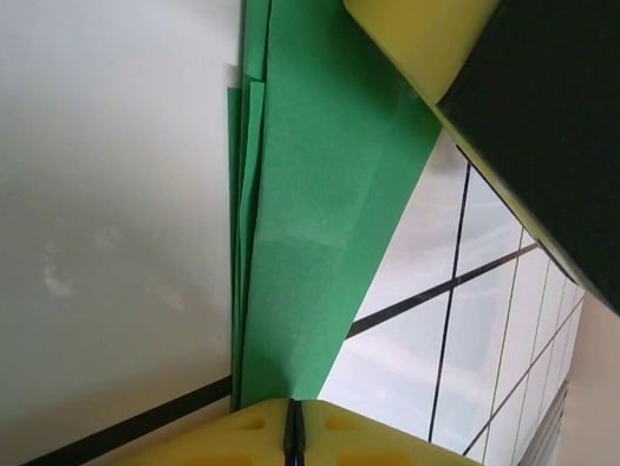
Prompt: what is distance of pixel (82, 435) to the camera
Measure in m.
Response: about 0.063 m

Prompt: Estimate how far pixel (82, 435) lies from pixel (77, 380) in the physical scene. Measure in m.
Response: about 0.009 m

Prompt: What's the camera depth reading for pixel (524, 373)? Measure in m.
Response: about 0.341 m

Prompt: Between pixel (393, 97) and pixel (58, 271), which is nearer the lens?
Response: pixel (58, 271)

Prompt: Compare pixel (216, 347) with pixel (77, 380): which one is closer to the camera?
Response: pixel (77, 380)

